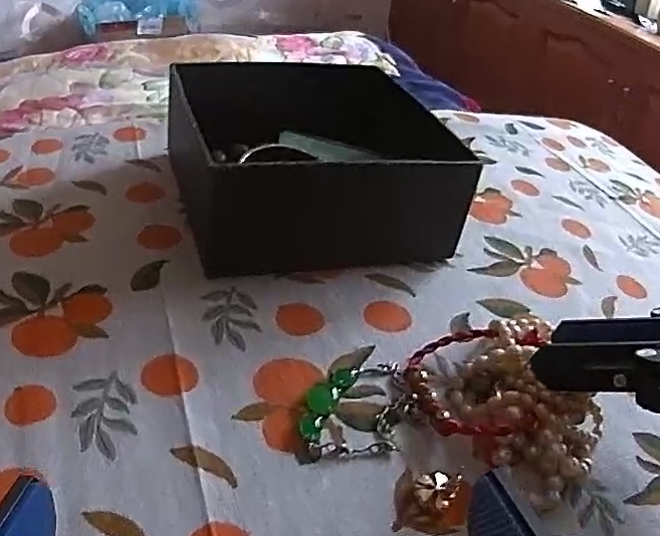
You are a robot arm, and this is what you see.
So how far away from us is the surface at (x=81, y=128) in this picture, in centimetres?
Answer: Maybe 36.8 centimetres.
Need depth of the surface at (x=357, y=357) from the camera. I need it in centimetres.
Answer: Its depth is about 24.4 centimetres.
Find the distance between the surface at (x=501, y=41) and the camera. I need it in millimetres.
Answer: Around 1795 millimetres.
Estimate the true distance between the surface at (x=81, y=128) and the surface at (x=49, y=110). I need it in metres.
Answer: The distance is about 0.798 metres.
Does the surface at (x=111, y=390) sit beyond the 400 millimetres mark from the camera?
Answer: no
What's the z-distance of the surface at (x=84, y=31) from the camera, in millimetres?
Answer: Close to 1723 millimetres.
